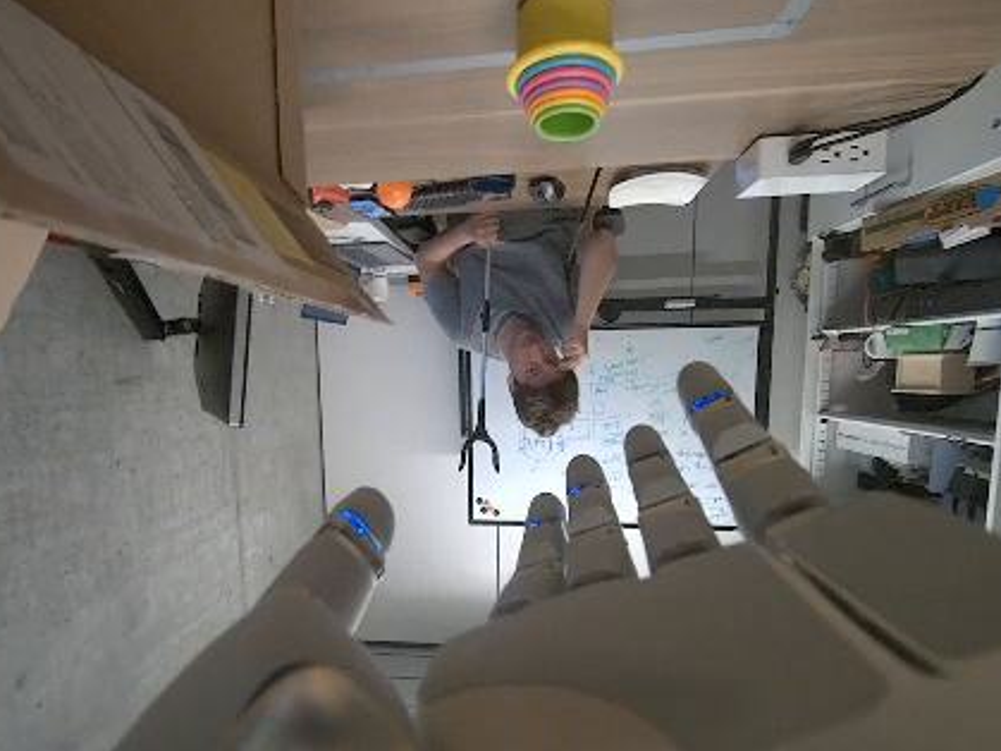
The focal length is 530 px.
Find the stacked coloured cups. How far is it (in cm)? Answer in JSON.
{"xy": [565, 77], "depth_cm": 37.3}
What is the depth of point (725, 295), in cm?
233.3
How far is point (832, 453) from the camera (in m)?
2.20
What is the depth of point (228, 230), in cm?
21.4
